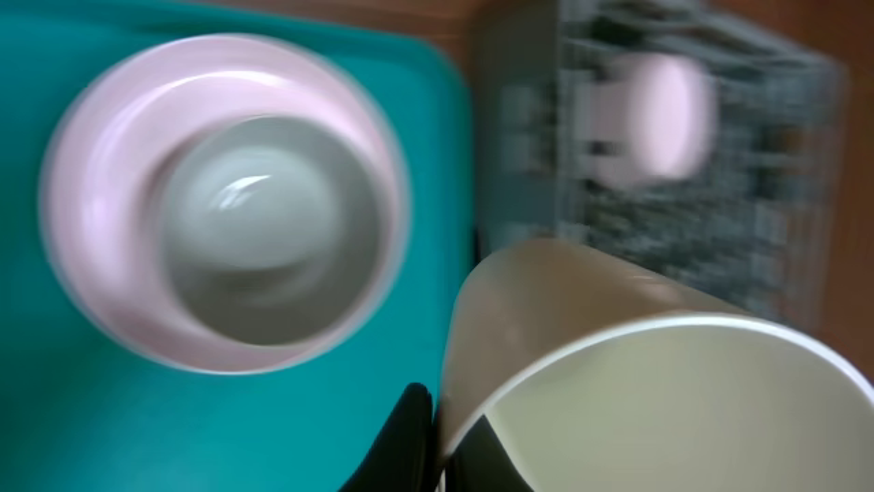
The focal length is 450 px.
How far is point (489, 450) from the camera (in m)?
0.065
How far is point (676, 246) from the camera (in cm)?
50.1
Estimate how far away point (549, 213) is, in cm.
29.7
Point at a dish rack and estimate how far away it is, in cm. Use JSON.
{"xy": [724, 230], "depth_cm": 55.7}
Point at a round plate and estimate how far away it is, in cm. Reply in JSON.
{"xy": [208, 81], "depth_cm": 23.4}
